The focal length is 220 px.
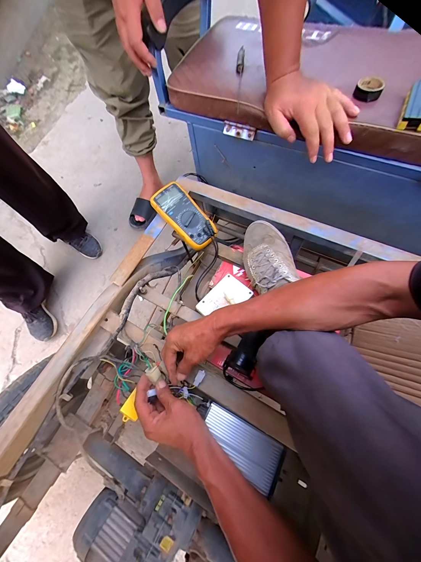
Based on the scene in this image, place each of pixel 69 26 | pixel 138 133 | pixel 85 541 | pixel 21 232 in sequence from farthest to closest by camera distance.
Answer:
pixel 21 232, pixel 138 133, pixel 69 26, pixel 85 541

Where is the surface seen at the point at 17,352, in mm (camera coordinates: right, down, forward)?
(-800, 297, 929)

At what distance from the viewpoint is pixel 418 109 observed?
33.9cm

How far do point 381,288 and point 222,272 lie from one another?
0.336 m

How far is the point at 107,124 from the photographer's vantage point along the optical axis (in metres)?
1.255

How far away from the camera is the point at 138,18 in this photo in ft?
1.276

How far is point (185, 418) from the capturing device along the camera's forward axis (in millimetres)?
375

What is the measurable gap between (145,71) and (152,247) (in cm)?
66.5

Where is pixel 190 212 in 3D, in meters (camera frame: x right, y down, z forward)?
(-0.050, -0.167, 0.550)

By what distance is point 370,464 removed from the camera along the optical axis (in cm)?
14.6

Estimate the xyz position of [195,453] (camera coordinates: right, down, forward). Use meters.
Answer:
(-0.023, 0.268, 0.349)

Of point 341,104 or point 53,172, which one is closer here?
point 341,104

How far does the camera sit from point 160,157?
1199 millimetres

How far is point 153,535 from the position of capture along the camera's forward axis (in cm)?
49.5

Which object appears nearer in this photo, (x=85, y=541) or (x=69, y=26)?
(x=85, y=541)

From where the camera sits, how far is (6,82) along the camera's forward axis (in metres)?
1.430

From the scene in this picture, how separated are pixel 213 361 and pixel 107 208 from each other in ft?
3.212

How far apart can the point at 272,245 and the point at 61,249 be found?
1.007m

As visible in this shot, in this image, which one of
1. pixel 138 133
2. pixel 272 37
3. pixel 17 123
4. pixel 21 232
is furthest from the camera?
pixel 17 123

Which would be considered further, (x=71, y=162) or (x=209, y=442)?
(x=71, y=162)

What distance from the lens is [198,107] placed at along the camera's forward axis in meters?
0.483

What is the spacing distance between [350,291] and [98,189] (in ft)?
4.129

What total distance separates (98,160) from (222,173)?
2.986 ft
